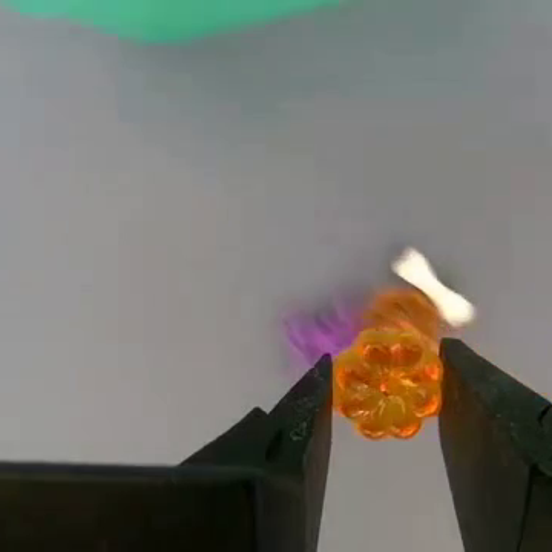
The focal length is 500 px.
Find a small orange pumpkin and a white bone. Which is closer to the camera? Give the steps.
Small orange pumpkin: at (388, 384), depth ≈ 10.0 cm
White bone: at (433, 287), depth ≈ 14.9 cm
Depths: 10.0 < 14.9
Closer to the camera: small orange pumpkin
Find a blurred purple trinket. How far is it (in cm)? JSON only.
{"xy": [315, 333], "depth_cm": 15.6}
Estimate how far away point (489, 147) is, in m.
0.146
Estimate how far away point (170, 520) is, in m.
0.036
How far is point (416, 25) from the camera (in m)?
0.139
